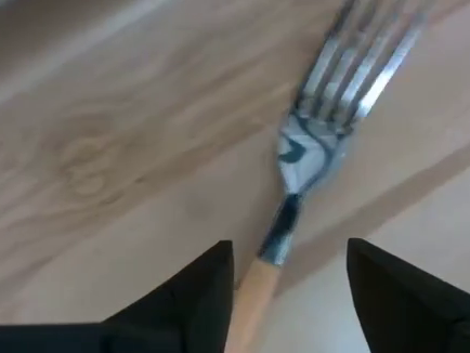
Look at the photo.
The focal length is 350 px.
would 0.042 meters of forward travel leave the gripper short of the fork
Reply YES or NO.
NO
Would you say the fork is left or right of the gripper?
Right, that's it.
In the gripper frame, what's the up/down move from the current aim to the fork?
It's 0.065 meters up.
